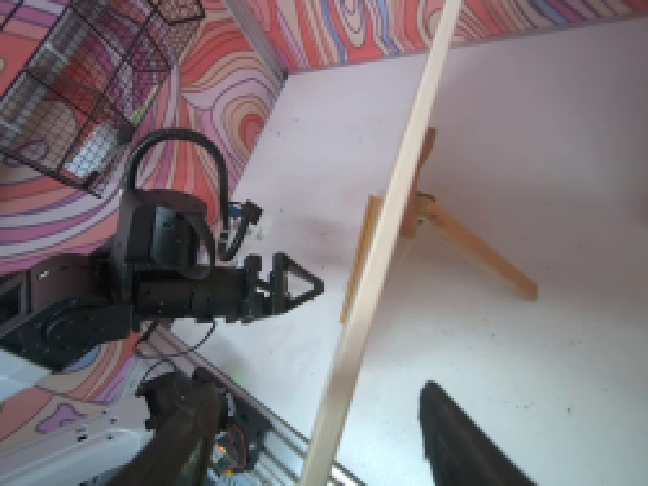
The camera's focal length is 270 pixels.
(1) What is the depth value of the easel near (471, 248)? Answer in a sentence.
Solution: From the lens, the easel near (471, 248) is about 265 mm away.
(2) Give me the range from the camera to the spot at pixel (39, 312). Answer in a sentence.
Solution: From the look of it, the spot at pixel (39, 312) is 203 mm from the camera.
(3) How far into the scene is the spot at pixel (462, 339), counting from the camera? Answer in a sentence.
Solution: Looking through the camera, the spot at pixel (462, 339) is about 352 mm away.
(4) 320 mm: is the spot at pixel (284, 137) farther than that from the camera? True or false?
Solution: true
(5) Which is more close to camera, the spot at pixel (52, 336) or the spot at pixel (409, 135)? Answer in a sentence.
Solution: Measured from the camera, the closer of the spot at pixel (52, 336) and the spot at pixel (409, 135) is the spot at pixel (409, 135).
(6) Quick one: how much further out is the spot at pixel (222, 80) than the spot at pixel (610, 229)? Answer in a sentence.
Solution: How much farther the spot at pixel (222, 80) is than the spot at pixel (610, 229) from the camera: 355 mm.
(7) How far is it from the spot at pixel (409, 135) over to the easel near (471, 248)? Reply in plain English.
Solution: Straight-line distance, the spot at pixel (409, 135) to the easel near (471, 248): 194 mm.
